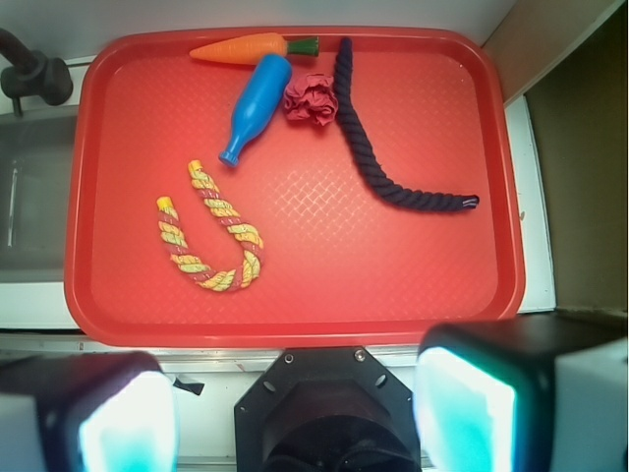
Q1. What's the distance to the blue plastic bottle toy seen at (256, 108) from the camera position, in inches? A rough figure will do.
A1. 11 in

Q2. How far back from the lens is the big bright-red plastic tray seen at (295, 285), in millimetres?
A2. 283 mm

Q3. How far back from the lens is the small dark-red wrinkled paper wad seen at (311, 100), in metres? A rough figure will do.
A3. 0.28 m

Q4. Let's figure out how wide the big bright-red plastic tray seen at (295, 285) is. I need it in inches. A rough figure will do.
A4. 16 in

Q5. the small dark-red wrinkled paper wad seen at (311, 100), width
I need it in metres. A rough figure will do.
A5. 0.05 m

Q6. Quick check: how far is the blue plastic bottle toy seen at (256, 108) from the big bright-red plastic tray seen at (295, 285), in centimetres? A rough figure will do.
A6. 16 cm

